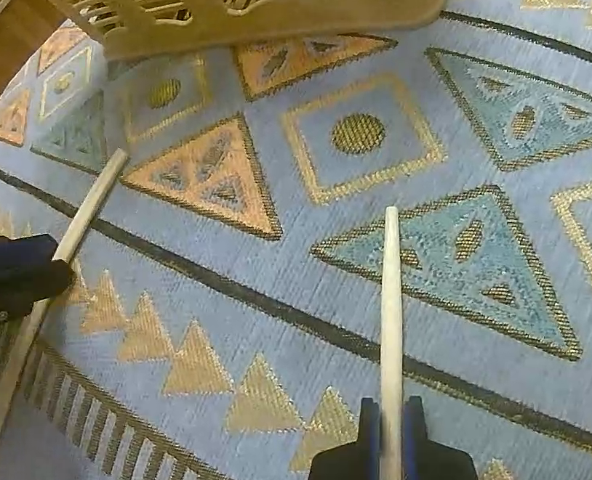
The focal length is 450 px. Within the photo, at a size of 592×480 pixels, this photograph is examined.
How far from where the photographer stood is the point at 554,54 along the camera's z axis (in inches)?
5.47

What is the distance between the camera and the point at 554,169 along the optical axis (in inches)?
4.97

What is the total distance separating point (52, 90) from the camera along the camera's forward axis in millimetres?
254

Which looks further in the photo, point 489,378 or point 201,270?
point 201,270

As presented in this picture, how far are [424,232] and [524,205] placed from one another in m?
0.033

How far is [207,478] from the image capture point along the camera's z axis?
137mm

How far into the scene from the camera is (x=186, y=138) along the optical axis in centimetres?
18.5

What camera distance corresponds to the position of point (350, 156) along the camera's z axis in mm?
153

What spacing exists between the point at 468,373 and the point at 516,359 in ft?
0.048

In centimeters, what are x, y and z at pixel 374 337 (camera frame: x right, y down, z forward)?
(2.4, 2.9, 13.1)

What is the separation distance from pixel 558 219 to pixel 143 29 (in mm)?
202

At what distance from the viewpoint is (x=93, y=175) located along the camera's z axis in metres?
0.203

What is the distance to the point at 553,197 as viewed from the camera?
12.4cm

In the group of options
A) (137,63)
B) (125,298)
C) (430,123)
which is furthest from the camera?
(137,63)

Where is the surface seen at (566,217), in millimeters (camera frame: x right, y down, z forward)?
(82, -9, 120)

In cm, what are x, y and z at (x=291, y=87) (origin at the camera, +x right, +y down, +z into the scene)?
(-0.4, -6.1, 17.4)

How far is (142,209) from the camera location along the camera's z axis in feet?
0.598

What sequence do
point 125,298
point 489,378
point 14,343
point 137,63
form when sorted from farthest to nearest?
point 137,63, point 14,343, point 125,298, point 489,378

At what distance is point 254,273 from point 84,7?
0.168 m

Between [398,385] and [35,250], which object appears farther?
[35,250]

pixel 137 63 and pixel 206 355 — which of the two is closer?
pixel 206 355

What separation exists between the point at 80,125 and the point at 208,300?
0.141 meters
